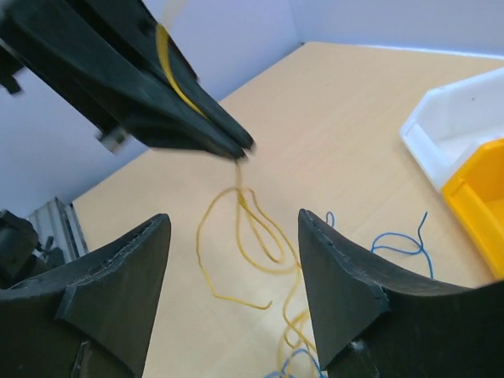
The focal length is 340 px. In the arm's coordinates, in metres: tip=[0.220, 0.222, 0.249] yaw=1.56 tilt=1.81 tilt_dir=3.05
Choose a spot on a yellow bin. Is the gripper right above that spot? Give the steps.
Yellow bin: pixel (478, 192)
Spot straight below the gripper: below the picture
Error right in the picture ≈ 0.194 m
Error up in the picture ≈ 0.166 m
Picture right, in the arm's axes = (cos(yaw), sin(yaw)) = (cos(1.56), sin(1.56)) = (0.011, 1.000)
Picture up, in the arm's axes = (-sin(yaw), cos(yaw)) = (-1.000, 0.011)
Move = error right × picture right + error up × picture up = 0.194 × (0.011, 1.000) + 0.166 × (-1.000, 0.011) = (-0.164, 0.196) m
Target = tip + move = (0.220, 0.222) + (-0.164, 0.196) = (0.056, 0.418) m
Length of the move = √((-0.164)² + 0.196²) = 0.256 m
Lined up (within 0.02 m)? 0.256 ≥ 0.02, so no
